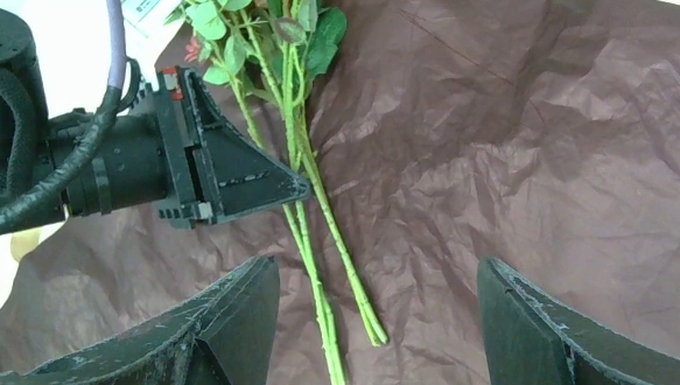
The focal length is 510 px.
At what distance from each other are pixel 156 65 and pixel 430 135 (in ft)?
1.045

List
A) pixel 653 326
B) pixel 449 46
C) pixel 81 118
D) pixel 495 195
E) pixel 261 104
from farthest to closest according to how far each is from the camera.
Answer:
pixel 261 104, pixel 449 46, pixel 495 195, pixel 81 118, pixel 653 326

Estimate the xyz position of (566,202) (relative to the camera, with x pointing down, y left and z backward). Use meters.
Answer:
(0.006, -0.143, -0.305)

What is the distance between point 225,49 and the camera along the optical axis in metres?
0.443

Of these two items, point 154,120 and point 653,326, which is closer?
point 653,326

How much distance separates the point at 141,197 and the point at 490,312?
24.7 centimetres

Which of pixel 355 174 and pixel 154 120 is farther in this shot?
pixel 355 174

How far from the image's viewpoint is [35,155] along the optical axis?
268mm

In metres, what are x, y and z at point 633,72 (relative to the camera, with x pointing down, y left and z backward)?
(-0.073, -0.180, -0.292)

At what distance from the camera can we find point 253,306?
11.9 cm

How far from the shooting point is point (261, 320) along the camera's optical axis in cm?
12.8

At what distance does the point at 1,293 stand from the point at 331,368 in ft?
1.371

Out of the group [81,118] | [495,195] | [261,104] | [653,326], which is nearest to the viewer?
[653,326]

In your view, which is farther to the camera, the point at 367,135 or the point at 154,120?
the point at 367,135

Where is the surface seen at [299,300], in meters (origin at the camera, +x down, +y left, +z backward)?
(0.083, 0.030, -0.392)

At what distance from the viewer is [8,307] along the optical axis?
20.41 inches

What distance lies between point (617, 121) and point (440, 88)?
0.130 metres

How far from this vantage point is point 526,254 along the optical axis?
31.5cm

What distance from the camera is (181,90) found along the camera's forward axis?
0.318 metres

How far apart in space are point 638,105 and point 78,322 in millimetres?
491

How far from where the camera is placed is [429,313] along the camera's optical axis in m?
0.339

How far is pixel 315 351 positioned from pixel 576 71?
0.877ft

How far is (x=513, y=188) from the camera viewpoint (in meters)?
0.326
